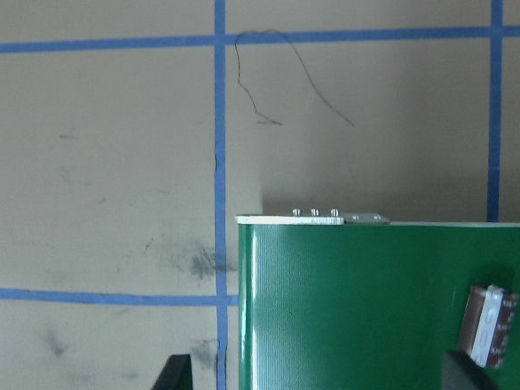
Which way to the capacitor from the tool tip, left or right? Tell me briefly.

From what I can see, right.

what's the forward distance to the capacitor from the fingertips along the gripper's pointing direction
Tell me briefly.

About 12.6 cm along the axis.

